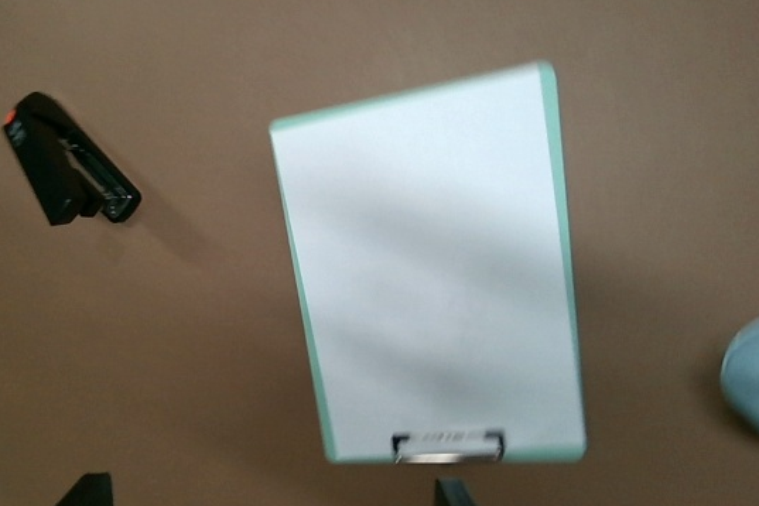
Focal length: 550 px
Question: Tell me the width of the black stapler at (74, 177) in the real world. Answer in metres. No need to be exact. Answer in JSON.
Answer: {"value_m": 0.11}

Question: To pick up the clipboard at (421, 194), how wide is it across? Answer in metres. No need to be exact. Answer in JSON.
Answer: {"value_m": 0.22}

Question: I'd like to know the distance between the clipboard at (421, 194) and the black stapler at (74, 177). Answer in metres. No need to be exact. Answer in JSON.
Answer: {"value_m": 0.29}

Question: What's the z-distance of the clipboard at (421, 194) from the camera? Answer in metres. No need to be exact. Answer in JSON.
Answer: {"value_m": 0.43}

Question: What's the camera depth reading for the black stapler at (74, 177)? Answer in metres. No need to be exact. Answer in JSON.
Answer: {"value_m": 0.45}

